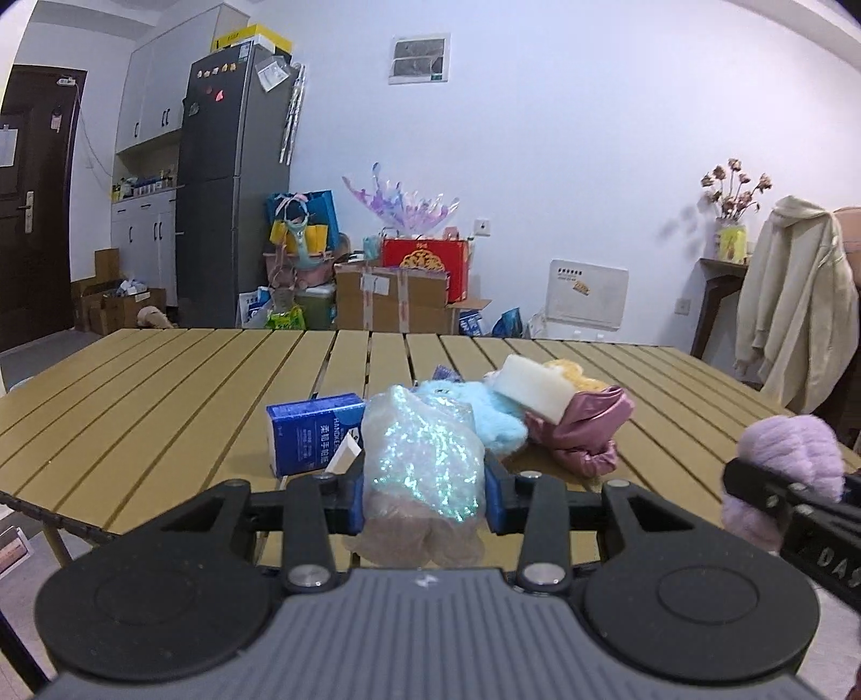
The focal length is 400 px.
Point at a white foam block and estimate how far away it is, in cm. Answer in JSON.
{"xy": [533, 393], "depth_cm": 28.6}
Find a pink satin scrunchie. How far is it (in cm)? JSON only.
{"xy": [589, 431], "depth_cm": 29.9}
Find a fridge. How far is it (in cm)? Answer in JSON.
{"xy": [231, 188], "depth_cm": 185.0}
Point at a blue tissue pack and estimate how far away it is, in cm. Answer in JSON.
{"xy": [315, 439], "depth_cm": 29.1}
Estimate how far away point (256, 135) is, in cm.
188.7
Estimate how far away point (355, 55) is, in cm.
197.7
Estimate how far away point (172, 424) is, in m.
0.344
